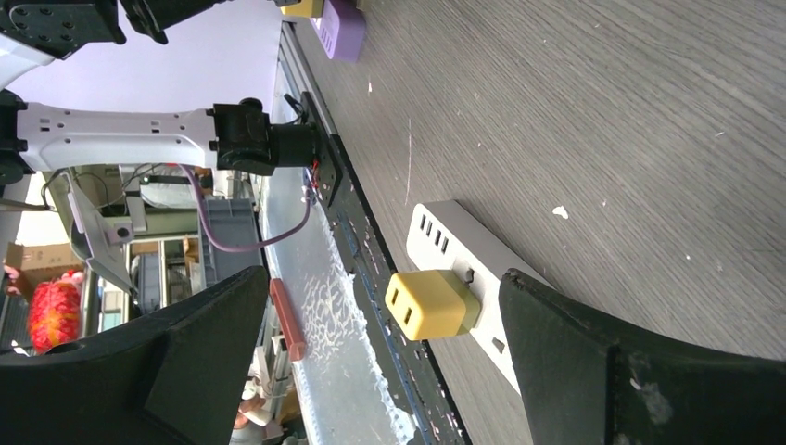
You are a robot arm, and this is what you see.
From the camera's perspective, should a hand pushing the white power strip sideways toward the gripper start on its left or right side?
right
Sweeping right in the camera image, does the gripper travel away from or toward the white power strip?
toward
